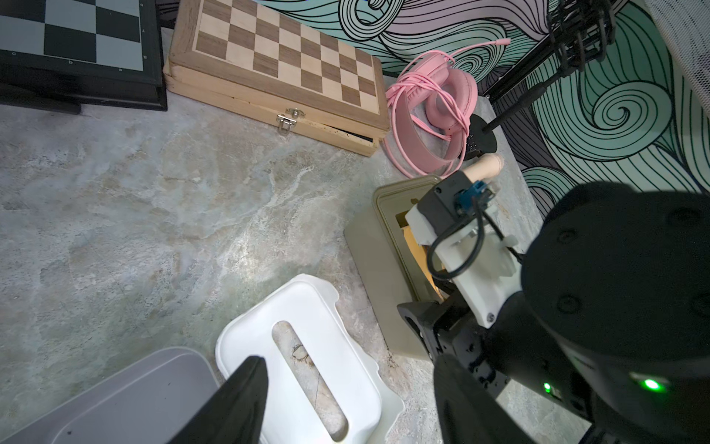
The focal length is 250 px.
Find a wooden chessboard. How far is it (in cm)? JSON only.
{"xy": [284, 57], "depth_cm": 33.6}
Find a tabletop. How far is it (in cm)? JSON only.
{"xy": [246, 265], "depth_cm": 27.9}
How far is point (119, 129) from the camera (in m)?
0.27
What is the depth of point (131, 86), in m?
0.26
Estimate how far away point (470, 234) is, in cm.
18.3
